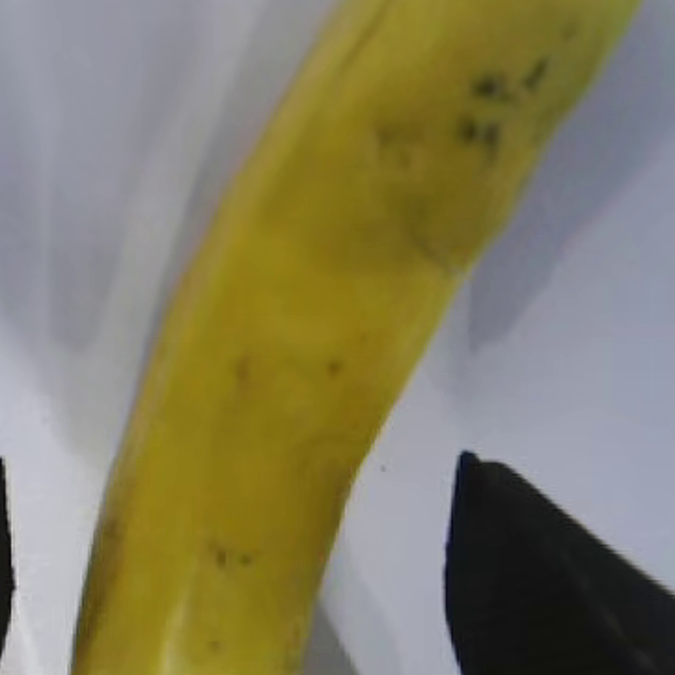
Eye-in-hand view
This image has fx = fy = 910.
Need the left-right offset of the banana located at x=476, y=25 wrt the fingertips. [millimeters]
right 29 millimeters
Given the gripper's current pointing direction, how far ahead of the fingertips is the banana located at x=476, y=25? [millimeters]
7 millimeters
